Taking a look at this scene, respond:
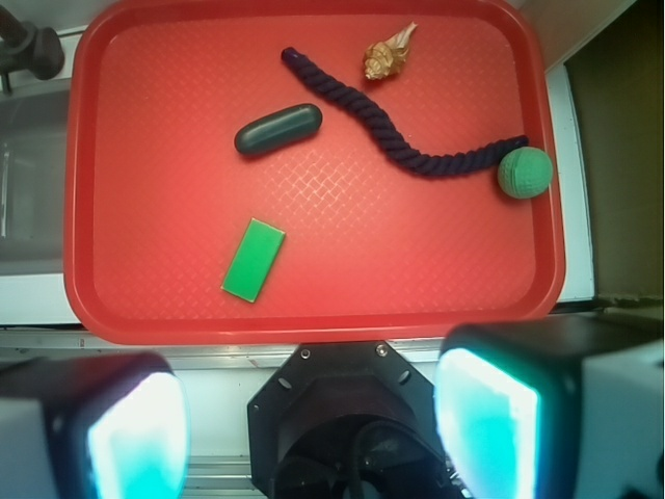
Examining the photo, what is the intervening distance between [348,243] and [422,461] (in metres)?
0.164

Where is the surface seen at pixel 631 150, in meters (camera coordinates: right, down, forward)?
(0.257, -0.085, 0.253)

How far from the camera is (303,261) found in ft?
0.939

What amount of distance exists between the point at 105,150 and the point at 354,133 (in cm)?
21.8

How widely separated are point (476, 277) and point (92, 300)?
1.062 feet

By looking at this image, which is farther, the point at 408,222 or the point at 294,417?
the point at 408,222

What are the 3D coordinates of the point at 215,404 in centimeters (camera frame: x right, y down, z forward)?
(-8.4, 12.5, 28.1)

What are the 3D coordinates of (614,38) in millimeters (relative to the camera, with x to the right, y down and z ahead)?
(250, -180, 249)

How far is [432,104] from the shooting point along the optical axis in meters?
0.295

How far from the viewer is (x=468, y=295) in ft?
0.941

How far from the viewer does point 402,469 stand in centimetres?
18.3

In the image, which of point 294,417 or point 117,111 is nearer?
point 294,417

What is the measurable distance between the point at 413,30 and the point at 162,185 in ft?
0.841

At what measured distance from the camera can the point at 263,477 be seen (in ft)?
0.850

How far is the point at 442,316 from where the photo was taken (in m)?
0.282

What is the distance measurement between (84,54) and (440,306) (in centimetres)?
38.1

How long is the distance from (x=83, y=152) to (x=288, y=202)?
0.182 m

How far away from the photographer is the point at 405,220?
0.289 metres

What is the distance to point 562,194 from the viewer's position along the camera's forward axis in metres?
0.301

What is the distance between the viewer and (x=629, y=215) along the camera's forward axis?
0.853ft
